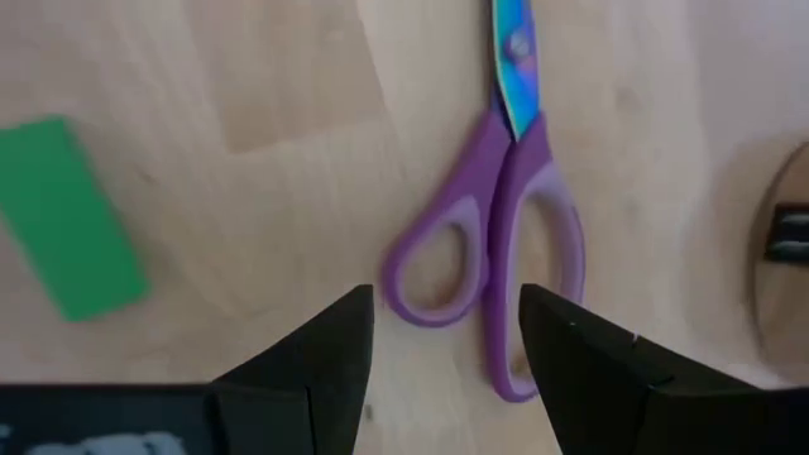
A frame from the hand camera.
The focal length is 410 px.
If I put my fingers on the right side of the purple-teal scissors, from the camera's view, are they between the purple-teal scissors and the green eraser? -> No
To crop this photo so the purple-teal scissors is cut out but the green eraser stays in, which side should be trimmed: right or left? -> Right
